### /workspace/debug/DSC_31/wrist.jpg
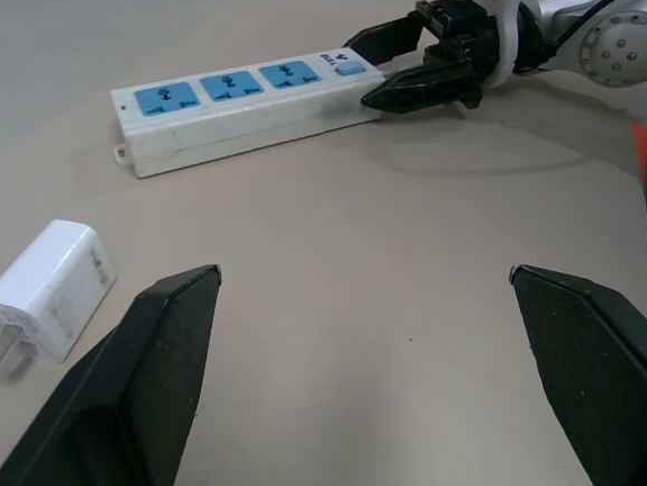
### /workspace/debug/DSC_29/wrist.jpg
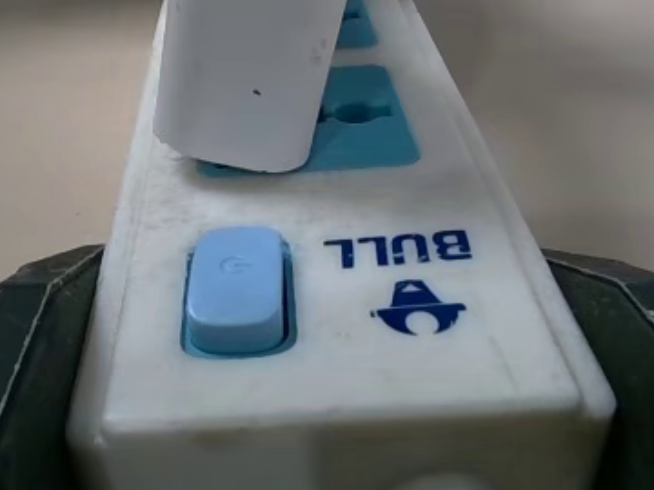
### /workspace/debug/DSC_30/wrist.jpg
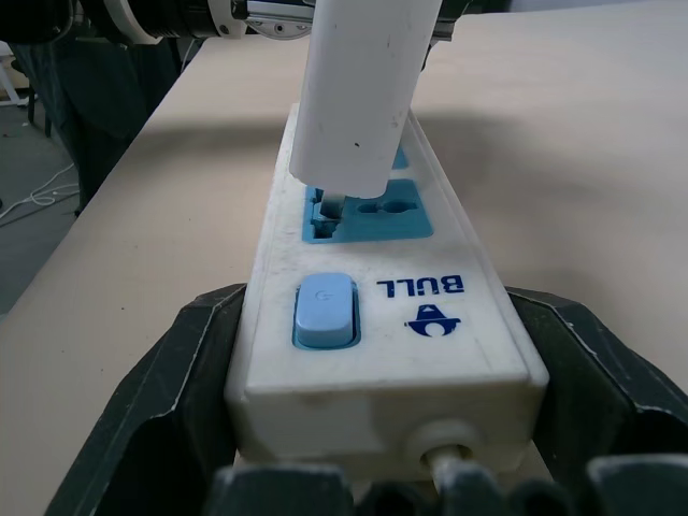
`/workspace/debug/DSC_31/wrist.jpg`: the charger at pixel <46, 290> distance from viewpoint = 16 cm.
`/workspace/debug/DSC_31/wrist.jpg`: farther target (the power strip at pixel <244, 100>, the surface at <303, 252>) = The power strip at pixel <244, 100>.
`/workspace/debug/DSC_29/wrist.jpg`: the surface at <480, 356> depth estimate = 7 cm.
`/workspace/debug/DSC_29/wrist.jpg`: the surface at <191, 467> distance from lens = 7 cm.
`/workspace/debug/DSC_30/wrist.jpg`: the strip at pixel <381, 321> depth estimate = 8 cm.
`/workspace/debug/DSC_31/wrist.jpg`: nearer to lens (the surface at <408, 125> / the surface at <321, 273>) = The surface at <321, 273>.
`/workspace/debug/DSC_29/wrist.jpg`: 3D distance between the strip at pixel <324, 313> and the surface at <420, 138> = 4 cm.
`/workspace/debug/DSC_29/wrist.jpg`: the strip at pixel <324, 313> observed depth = 8 cm.
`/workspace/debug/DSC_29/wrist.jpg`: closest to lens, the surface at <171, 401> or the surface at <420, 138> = The surface at <171, 401>.
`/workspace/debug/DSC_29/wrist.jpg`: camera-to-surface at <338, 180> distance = 9 cm.
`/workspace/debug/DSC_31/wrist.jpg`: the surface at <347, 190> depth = 27 cm.
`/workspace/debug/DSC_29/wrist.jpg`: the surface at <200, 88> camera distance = 9 cm.
